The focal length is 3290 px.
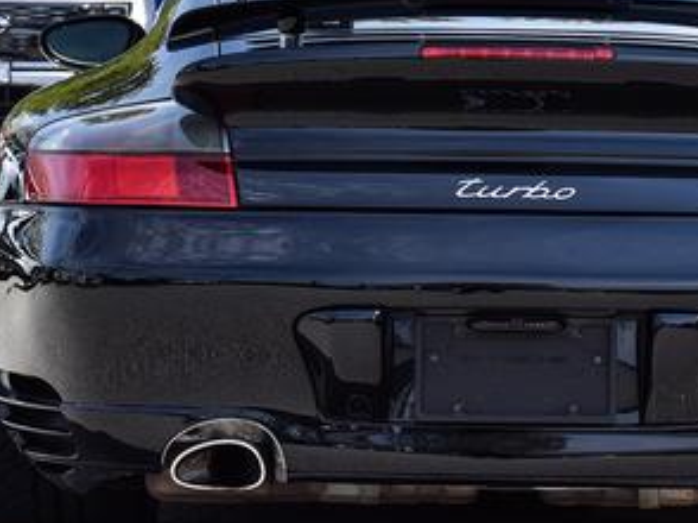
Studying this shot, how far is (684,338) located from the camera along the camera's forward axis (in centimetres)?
596

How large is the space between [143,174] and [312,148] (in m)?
0.33

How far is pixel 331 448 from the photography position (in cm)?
602

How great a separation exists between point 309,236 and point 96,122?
1.72ft

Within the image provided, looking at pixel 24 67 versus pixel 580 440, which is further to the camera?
pixel 24 67

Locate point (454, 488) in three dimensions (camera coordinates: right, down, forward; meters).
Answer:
(0.20, 0.42, 6.11)

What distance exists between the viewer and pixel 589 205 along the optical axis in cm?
596

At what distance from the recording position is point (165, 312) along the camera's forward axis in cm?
607

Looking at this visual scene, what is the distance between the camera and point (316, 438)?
603 centimetres

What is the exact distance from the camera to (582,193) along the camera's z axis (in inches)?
235

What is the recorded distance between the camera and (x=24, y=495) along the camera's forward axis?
6852 mm

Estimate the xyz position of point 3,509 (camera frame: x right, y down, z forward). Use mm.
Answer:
(-717, 515, 6874)

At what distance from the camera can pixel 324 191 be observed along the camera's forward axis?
5.99m

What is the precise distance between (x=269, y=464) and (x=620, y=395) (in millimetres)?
661

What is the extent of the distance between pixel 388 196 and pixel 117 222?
1.69ft

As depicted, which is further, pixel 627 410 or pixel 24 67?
pixel 24 67

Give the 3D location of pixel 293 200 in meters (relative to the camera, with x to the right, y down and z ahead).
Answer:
(-0.10, -0.11, 6.00)

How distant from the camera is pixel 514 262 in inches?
233

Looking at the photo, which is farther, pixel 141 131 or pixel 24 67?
pixel 24 67

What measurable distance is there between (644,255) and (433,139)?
44 centimetres

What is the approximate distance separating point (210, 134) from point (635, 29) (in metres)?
0.84
